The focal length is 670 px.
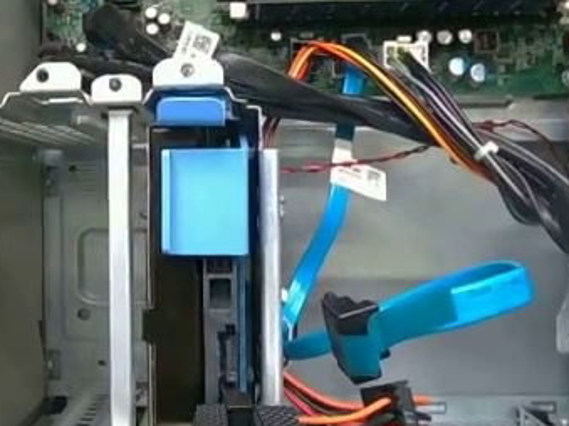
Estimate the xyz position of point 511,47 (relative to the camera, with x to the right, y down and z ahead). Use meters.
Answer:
(0.100, -0.074, 0.309)

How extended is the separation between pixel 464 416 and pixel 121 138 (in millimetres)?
235

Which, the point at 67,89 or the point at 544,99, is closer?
the point at 67,89

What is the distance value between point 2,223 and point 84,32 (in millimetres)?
87

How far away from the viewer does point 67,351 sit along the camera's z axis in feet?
1.024

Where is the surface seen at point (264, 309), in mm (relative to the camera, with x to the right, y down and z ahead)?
(-6, 25, 175)

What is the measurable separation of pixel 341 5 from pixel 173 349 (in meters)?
0.171

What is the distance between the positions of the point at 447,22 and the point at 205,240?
18.9 cm

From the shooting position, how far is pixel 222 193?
0.162m

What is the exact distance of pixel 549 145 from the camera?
1.041 ft

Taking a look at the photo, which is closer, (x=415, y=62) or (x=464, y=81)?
(x=415, y=62)

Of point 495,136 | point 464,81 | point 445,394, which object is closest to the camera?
point 495,136

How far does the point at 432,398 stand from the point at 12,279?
0.661ft

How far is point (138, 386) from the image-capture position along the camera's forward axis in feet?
0.547

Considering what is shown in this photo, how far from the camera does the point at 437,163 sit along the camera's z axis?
1.075 feet

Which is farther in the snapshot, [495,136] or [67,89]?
[495,136]

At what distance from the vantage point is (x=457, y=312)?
188 millimetres

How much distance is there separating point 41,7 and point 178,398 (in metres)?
0.199

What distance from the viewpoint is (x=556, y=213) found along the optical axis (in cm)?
24.1

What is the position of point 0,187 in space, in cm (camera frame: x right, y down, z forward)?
(-11.0, -1.0, 24.8)

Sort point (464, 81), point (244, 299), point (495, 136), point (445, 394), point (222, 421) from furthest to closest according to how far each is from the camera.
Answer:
point (445, 394) > point (464, 81) > point (495, 136) > point (244, 299) > point (222, 421)

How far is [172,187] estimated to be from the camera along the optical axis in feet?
0.524

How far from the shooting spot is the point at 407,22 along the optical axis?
297 millimetres
